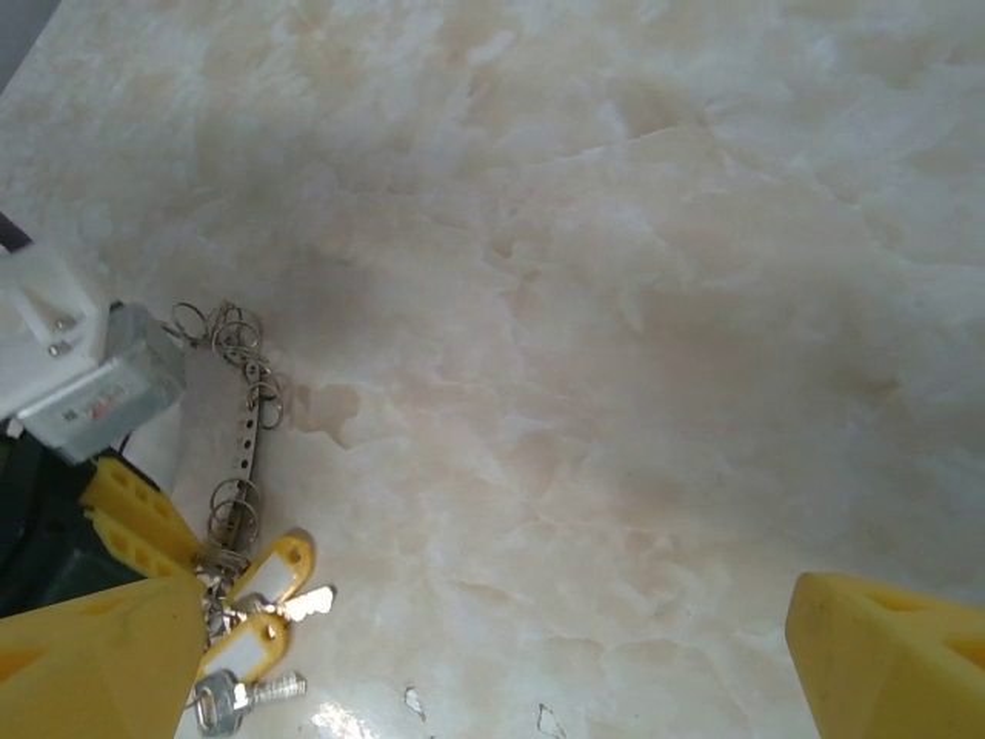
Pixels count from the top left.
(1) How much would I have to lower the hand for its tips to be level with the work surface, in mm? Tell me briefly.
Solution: I'd estimate 125 millimetres.
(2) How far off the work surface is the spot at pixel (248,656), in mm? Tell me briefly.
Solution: Its height is 0 millimetres.
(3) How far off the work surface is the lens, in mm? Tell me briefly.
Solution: The camera is at 217 millimetres.
